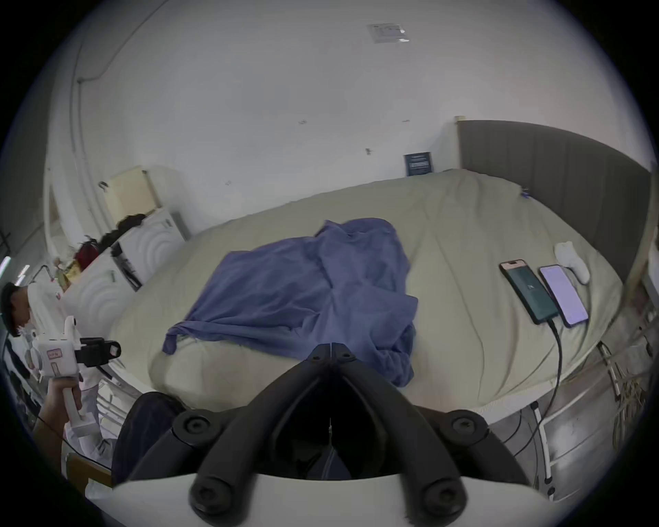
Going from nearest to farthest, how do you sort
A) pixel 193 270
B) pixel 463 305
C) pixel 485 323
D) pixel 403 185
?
pixel 485 323
pixel 463 305
pixel 193 270
pixel 403 185

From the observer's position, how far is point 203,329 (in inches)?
15.41

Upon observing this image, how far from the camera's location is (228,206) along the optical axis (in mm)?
1328

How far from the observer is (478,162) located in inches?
28.28

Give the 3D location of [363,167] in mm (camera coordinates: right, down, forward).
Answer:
(213, -606, 1123)

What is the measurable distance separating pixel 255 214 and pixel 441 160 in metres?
1.26

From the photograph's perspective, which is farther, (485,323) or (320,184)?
(320,184)

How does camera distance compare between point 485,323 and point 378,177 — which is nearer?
point 485,323

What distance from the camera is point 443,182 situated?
769 mm

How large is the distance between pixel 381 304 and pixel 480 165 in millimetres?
971

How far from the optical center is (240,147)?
106.9 centimetres

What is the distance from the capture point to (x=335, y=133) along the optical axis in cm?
101.3

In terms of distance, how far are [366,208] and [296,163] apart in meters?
0.67

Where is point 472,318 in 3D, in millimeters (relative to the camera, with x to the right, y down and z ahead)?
(243, 93, 264)

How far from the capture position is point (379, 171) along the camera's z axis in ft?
3.69

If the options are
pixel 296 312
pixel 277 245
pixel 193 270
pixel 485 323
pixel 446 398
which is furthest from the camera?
pixel 193 270

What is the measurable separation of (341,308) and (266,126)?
1218 millimetres

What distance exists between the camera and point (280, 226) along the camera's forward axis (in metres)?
0.84

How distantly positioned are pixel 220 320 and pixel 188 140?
4.769ft

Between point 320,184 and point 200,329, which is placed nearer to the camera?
point 200,329

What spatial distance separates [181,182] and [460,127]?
2.04 m

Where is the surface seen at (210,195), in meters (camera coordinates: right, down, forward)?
(-0.927, -0.535, 1.278)

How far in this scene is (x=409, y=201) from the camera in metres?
0.69
